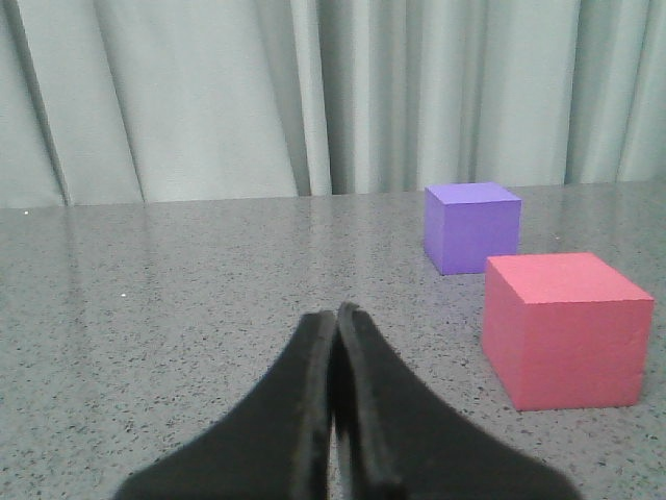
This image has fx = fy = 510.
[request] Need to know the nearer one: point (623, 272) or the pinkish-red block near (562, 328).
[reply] Should be the pinkish-red block near (562, 328).
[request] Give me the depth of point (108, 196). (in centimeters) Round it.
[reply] 65 cm from the camera.
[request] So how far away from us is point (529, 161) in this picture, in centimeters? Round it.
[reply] Approximately 67 cm.
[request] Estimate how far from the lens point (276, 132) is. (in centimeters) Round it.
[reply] Estimated at 63 cm.
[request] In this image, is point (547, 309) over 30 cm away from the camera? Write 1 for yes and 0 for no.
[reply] 0
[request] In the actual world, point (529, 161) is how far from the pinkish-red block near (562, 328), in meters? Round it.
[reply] Around 0.47 m.
